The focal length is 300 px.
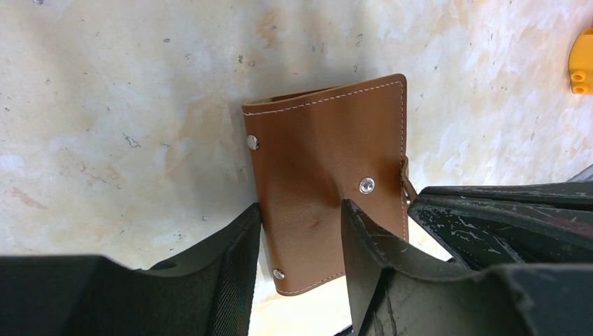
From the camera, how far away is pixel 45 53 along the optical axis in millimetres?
96

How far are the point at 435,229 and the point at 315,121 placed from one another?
0.236ft

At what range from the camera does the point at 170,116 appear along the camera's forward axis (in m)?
0.120

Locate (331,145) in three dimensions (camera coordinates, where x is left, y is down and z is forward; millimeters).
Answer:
(-14, -11, 140)

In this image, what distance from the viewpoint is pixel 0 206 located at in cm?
10.3

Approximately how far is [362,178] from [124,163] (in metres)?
0.107

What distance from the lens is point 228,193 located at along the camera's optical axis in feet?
0.468

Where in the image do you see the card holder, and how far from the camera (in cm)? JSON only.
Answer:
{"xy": [325, 183], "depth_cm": 14.6}

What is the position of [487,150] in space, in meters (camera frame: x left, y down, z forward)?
(-0.149, -0.014, 0.240)

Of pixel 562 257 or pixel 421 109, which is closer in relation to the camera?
pixel 562 257

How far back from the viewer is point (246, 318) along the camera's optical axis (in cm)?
10.4

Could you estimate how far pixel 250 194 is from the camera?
149mm

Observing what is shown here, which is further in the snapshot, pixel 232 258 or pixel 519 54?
pixel 519 54

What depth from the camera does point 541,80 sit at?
24.6 cm

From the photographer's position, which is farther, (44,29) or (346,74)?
(346,74)

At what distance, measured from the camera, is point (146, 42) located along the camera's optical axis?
0.108 m

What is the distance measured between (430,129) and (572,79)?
6.88 inches

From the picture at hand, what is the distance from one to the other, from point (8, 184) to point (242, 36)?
98mm
